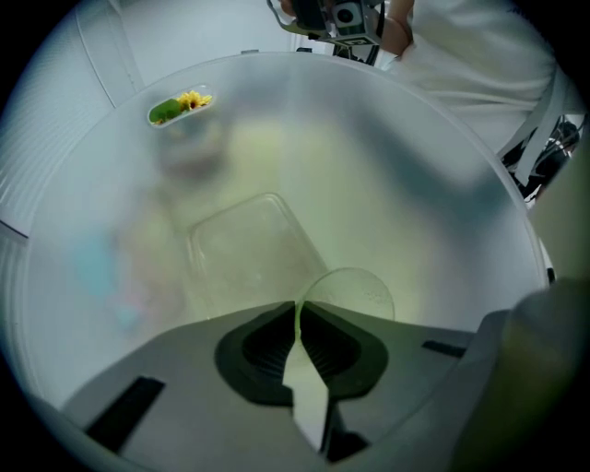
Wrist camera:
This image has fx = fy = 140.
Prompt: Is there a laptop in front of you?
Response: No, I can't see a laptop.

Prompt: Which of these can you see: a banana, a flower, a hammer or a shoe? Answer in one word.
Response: Flower

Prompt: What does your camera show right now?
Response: A gripper is holding the handle of a pale utensil over a translucent surface with a clear square-shaped item on it, while a person in white stands nearby.

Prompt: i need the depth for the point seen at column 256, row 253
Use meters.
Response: It's roughly 0.260 m from the lens.

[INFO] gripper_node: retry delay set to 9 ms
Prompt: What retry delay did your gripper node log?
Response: 9 ms

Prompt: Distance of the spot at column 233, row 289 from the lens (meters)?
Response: I'd estimate 0.236 m.

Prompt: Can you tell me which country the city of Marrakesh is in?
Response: Marrakesh is in Morocco.

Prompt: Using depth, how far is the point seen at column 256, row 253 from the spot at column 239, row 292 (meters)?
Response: roughly 0.082 m

